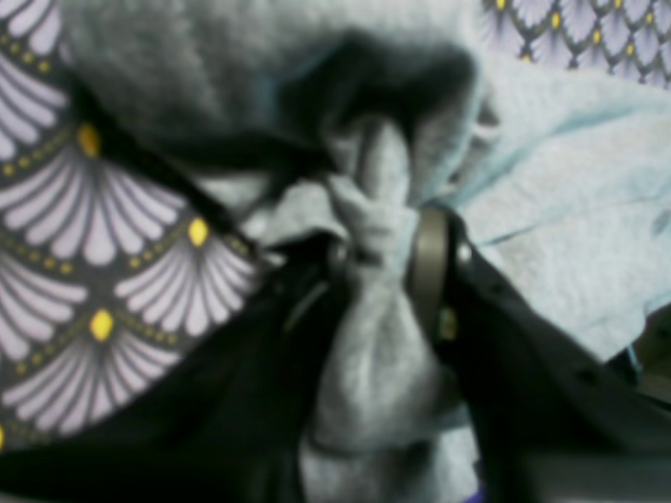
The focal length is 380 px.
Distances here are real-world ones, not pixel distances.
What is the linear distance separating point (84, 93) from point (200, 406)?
0.07m

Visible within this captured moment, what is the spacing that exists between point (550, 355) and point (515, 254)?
2.86 inches

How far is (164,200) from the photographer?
92 mm

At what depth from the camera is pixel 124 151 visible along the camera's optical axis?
8.7 cm

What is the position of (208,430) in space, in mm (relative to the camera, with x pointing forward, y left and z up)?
(56, 18, -25)

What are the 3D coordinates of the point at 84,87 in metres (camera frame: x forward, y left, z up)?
(0.081, 0.048, 0.032)

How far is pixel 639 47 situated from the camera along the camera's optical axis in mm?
177

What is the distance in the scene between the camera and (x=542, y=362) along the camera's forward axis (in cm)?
6.0

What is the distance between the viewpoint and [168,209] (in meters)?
0.09

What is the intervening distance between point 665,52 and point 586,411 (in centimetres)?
24.7

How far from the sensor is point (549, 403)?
0.180ft

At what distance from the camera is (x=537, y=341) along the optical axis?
0.07 m

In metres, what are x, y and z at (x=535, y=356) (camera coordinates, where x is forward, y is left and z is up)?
(0.062, -0.035, -0.019)

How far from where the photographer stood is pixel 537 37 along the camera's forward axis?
0.14 m

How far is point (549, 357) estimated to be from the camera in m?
0.06
